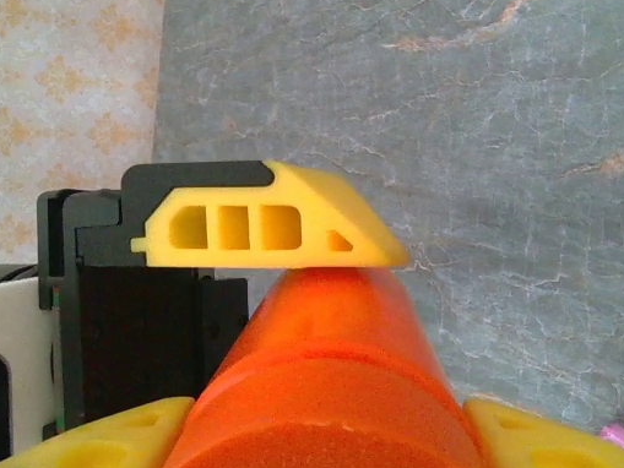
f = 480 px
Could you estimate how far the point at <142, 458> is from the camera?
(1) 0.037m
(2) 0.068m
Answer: 2
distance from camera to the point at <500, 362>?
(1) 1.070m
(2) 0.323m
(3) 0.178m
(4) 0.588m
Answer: 2
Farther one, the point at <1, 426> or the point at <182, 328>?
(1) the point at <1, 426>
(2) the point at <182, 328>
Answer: 2
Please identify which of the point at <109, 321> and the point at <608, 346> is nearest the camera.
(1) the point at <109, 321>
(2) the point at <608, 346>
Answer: 1
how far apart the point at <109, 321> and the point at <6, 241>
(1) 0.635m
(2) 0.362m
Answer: 1
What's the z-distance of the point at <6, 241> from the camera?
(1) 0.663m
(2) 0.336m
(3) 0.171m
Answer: 1
